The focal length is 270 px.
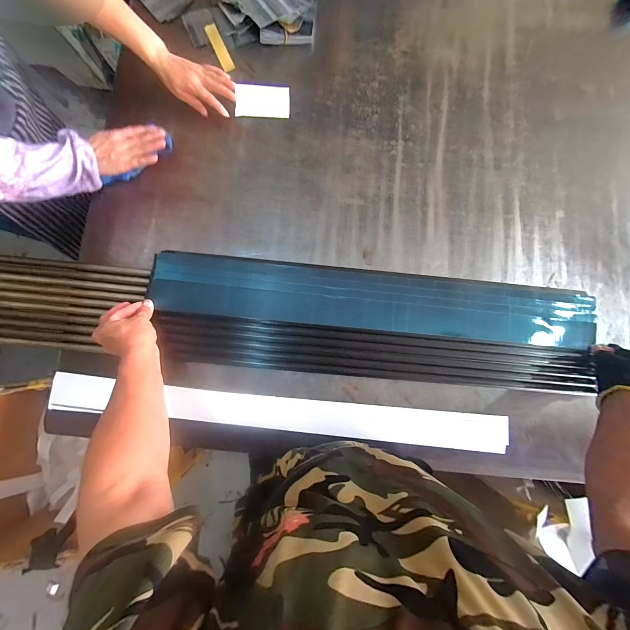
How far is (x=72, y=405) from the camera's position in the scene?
1.803 feet

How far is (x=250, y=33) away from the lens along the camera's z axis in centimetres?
61.9

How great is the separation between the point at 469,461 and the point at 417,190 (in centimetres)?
56.9

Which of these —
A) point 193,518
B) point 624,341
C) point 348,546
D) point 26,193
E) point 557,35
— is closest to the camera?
point 348,546

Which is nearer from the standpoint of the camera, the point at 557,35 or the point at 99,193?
the point at 99,193

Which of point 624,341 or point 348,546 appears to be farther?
point 624,341

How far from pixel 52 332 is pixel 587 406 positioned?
1.080m

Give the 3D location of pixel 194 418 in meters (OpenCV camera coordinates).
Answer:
(-0.235, 0.202, 0.525)

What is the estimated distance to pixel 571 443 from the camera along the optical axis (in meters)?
0.527

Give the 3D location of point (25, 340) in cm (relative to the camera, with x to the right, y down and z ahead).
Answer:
(-55.7, 5.0, 51.7)

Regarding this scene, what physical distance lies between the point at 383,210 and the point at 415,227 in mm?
77

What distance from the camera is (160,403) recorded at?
0.405 metres

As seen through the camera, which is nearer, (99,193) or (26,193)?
(26,193)

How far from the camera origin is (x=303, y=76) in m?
0.630

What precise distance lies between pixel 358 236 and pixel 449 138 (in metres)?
0.310

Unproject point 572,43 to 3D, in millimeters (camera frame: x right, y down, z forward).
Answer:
(604, -638, 631)

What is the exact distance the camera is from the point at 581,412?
0.531 m

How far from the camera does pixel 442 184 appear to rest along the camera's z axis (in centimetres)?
59.4

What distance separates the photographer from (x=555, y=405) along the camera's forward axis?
0.535 meters

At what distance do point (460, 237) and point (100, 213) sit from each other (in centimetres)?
77.2

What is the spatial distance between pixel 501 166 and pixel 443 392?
20.35 inches

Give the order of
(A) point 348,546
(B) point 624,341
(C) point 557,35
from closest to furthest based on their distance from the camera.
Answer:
(A) point 348,546, (B) point 624,341, (C) point 557,35

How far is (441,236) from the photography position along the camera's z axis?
580 mm
